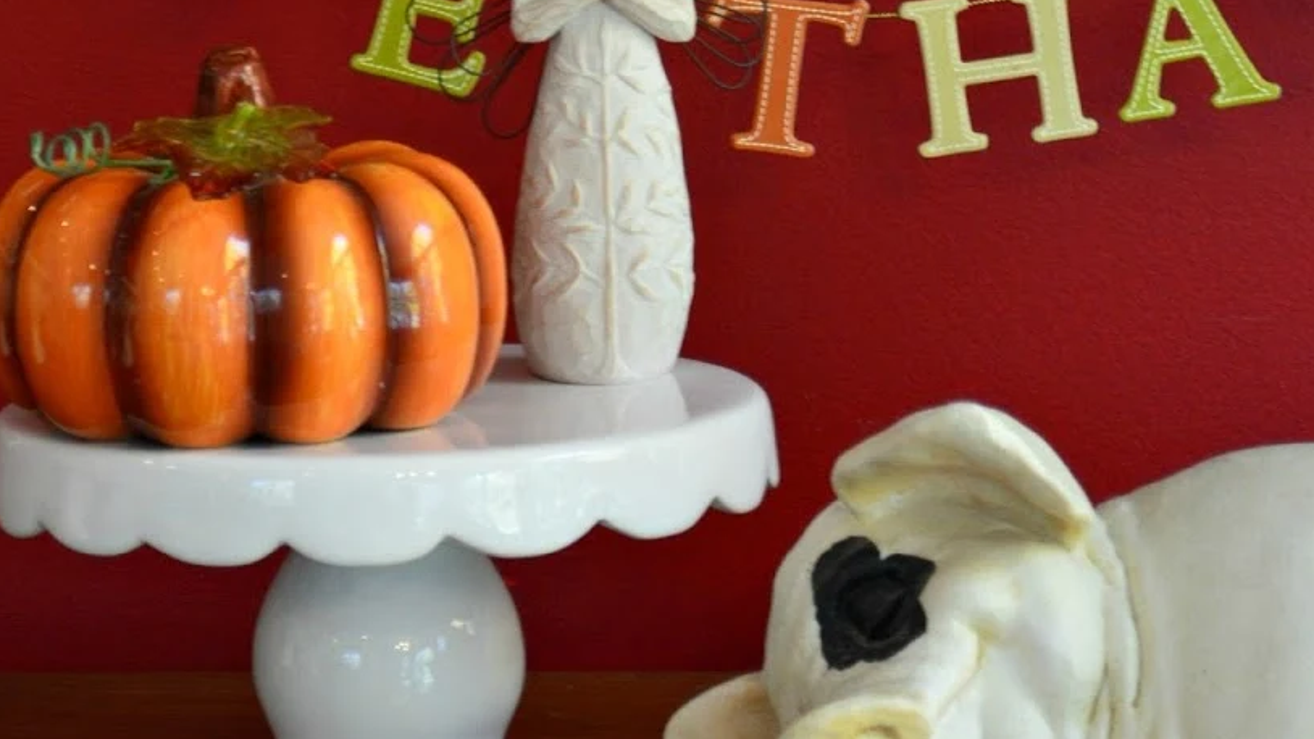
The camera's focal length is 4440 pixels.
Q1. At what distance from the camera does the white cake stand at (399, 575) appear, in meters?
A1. roughly 0.951 meters

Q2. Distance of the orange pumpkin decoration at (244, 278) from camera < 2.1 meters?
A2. yes

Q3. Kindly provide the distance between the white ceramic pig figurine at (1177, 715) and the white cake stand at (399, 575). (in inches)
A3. roughly 6.8 inches

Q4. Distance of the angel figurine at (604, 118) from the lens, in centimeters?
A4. roughly 98.5 centimeters

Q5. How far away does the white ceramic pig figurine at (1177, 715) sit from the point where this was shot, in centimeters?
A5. roughly 89.4 centimeters

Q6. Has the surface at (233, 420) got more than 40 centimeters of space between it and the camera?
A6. yes

